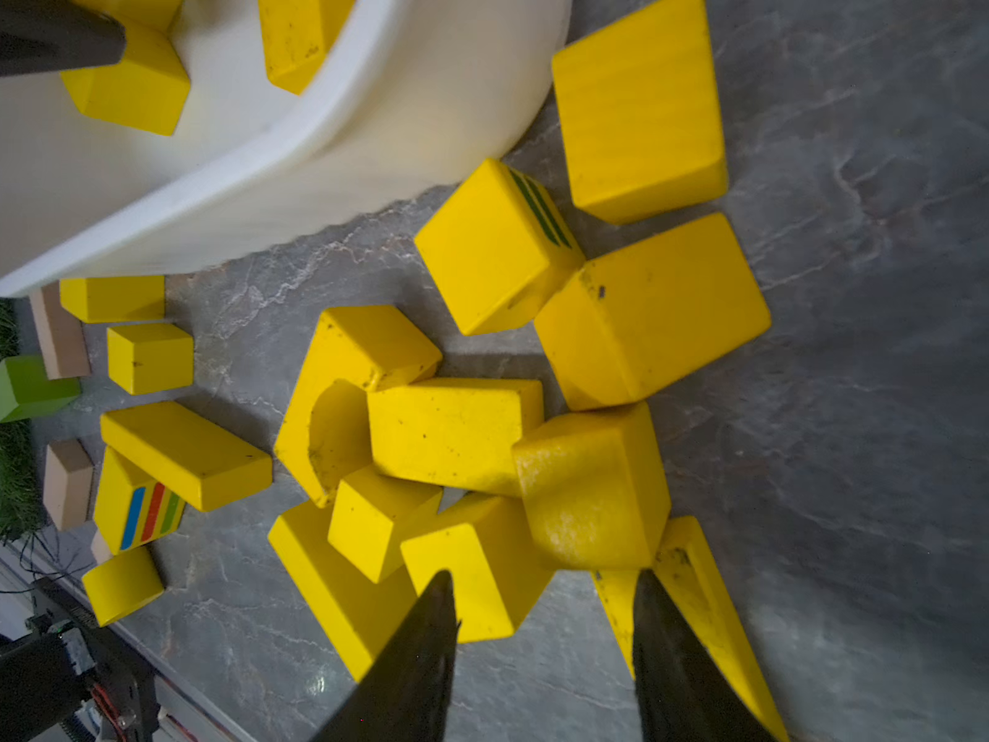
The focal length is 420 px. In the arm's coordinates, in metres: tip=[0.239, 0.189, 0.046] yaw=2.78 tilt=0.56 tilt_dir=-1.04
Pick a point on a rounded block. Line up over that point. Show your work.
Rounded block: at (590, 490)
Spot straight below the gripper: (554, 579)
Offset right in the picture ≈ 0.009 m
Offset up in the picture ≈ 0.024 m
Picture right, in the arm's axes = (cos(yaw), sin(yaw)) = (cos(2.78), sin(2.78)) = (-0.935, 0.354)
Picture up, in the arm's axes = (-sin(yaw), cos(yaw)) = (-0.354, -0.935)
Move = offset right × picture right + offset up × picture up = 0.009 × (-0.935, 0.354) + 0.024 × (-0.354, -0.935) = (-0.017, -0.019) m
Goal = tip + move = (0.239, 0.189) + (-0.017, -0.019) = (0.222, 0.170) m
Length of the move = √((-0.017)² + (-0.019)²) = 0.025 m
Already lined up (within 0.02 m)? 0.025 ≥ 0.02, so no
